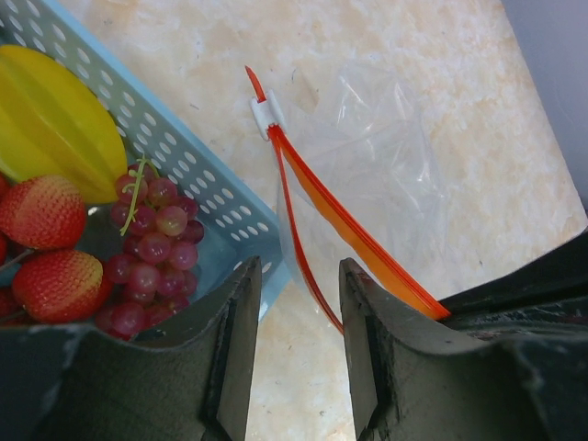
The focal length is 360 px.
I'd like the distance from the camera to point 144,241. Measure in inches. It's 8.2 inches away.
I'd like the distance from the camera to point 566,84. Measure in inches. It's 22.1 inches away.
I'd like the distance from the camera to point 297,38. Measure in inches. It's 13.5 inches away.
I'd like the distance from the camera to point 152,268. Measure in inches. It's 8.2 inches away.
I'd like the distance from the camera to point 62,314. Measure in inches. It's 6.6 inches away.
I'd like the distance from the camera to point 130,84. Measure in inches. It's 7.2 inches away.
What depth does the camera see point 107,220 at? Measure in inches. That's 9.5 inches.
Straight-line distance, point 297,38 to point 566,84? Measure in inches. 18.8 inches
